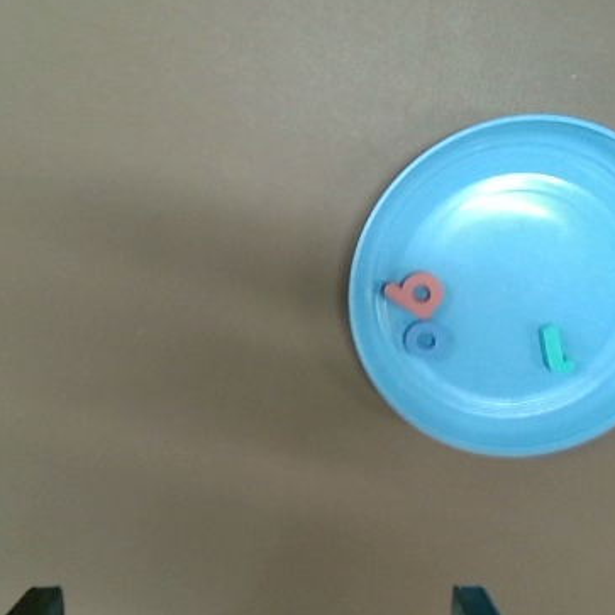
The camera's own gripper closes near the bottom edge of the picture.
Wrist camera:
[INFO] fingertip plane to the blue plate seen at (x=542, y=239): 23.1cm.
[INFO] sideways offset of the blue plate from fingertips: 15.1cm to the right.
